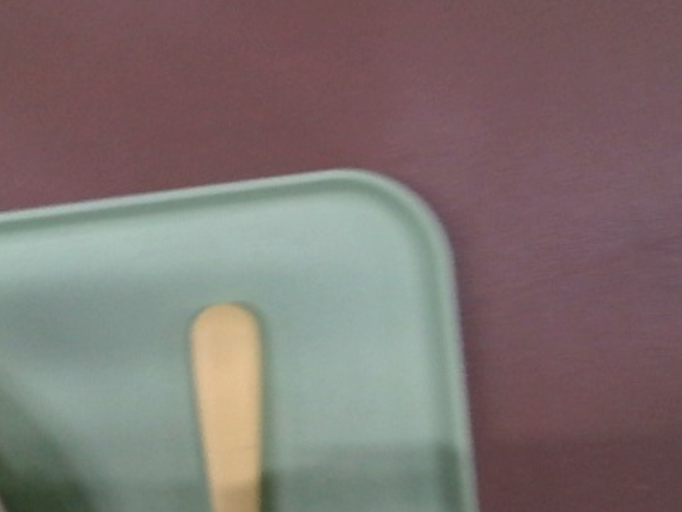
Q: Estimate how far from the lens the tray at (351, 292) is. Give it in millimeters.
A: 220 millimeters.
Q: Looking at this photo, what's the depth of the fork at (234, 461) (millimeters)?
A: It's 217 millimeters away.
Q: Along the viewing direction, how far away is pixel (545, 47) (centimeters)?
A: The camera is 22.5 centimeters from pixel (545, 47).
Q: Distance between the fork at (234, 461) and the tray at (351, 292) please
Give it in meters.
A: They're about 0.069 meters apart.
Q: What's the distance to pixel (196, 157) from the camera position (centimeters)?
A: It's about 22.5 centimeters away.
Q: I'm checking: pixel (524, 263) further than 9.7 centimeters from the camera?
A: yep
